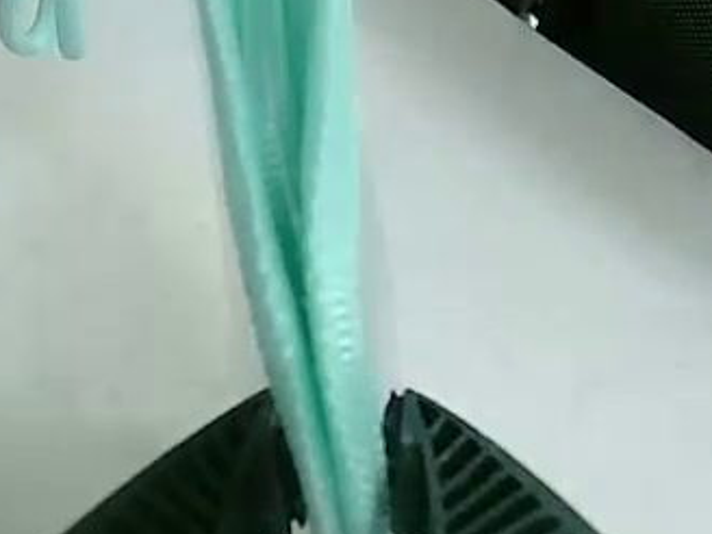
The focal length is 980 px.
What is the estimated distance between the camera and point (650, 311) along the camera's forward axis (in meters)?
0.36

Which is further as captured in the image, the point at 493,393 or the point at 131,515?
the point at 493,393

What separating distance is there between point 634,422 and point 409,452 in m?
0.23

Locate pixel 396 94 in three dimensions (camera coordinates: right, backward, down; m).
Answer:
(0.016, -0.400, -0.071)

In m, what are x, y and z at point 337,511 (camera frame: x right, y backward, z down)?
(-0.002, -0.125, 0.031)

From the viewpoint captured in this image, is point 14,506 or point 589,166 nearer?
point 14,506

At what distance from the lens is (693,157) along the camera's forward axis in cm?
41.9

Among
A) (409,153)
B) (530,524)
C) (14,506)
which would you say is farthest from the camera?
(409,153)

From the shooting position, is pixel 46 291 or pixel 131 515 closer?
pixel 131 515

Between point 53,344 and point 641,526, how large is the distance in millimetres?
190

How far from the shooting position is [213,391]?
30.1cm

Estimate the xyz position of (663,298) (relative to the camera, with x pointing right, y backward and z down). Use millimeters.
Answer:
(115, -365, 12)

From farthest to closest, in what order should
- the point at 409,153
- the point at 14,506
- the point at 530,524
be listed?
the point at 409,153
the point at 14,506
the point at 530,524

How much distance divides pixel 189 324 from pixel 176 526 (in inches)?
8.37

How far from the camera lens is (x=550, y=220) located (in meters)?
0.38

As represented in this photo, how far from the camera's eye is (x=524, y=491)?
11.0 cm

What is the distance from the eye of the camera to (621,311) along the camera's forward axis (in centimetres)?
35.7

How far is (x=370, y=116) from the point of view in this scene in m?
0.39

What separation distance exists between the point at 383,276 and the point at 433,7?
0.517 feet

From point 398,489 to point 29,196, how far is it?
0.24 metres

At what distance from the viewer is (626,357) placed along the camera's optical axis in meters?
0.34

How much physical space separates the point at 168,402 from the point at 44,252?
66 millimetres

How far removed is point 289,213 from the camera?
0.13m
